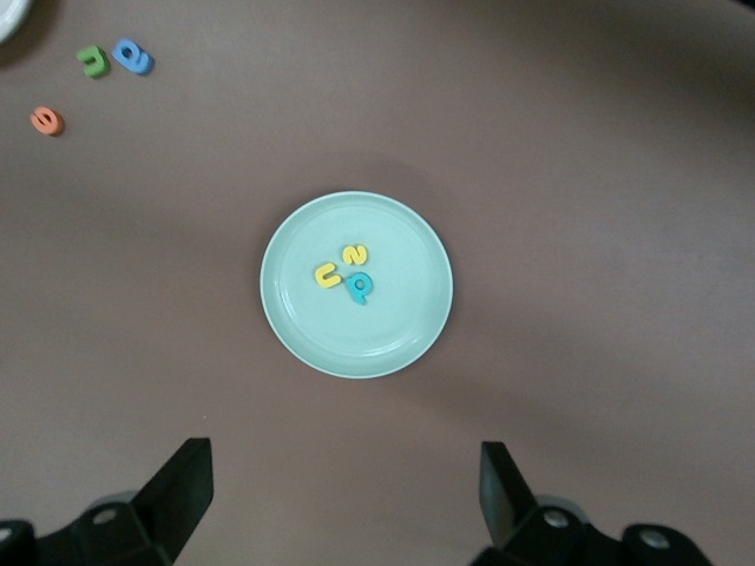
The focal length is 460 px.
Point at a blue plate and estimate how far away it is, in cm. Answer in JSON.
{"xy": [362, 327], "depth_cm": 50.2}
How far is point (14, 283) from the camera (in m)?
0.517
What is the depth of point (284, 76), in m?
0.452
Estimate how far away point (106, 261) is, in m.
0.505
